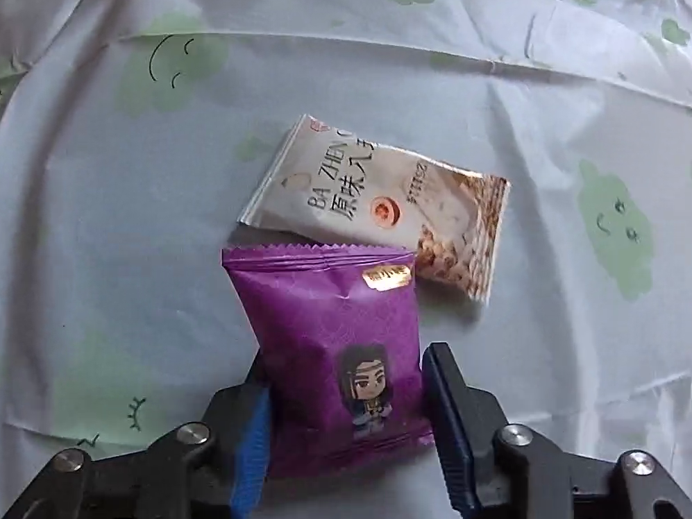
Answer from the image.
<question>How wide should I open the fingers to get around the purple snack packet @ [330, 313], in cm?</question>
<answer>That'd be about 3.9 cm.</answer>
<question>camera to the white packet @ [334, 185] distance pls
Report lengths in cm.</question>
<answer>Maybe 14.1 cm.</answer>
